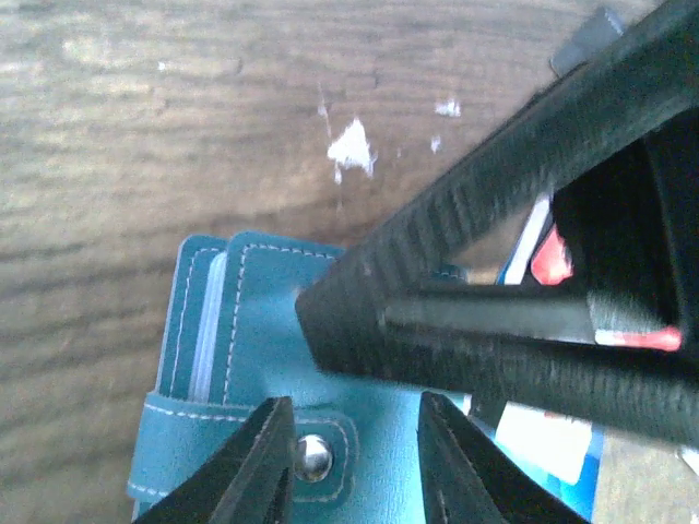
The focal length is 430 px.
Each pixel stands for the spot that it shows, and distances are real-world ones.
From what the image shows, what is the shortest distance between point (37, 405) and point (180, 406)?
0.037 m

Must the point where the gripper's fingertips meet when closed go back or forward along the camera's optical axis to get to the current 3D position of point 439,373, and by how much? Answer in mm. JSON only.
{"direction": "back", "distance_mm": 28}

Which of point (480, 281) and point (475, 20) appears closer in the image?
point (480, 281)

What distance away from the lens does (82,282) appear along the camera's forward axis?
106mm

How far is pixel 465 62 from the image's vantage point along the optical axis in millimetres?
160

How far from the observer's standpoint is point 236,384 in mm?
96

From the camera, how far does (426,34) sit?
15.6 centimetres

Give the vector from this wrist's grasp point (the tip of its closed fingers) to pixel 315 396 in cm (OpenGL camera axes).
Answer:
(-1.0, 0.4, -0.5)

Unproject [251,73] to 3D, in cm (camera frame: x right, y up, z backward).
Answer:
(-3.1, 5.9, -13.1)

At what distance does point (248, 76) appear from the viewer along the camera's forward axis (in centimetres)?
13.0

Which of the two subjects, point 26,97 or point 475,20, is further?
point 475,20

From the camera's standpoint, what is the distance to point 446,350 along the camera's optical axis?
0.066 m

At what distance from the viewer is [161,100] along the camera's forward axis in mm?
120

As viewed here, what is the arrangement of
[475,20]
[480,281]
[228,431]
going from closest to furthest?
1. [228,431]
2. [480,281]
3. [475,20]

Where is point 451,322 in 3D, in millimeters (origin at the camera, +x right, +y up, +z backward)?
(23, -14, -102)

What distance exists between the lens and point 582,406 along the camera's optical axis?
60mm

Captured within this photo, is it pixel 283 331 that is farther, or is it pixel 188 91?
pixel 188 91

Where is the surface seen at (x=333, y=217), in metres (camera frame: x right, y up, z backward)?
(-0.006, 0.015, -0.131)

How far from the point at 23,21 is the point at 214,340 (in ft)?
0.326

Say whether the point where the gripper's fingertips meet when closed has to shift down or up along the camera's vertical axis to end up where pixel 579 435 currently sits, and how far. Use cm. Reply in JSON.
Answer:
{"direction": "down", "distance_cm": 2.3}

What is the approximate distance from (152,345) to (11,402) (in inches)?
1.23

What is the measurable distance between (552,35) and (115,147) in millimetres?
174

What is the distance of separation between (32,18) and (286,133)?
7.2 cm

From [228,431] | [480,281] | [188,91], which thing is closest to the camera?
[228,431]

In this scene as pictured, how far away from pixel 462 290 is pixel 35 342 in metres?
0.103

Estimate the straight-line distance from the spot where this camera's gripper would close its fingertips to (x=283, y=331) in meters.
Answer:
0.027

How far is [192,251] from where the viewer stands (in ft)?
0.366
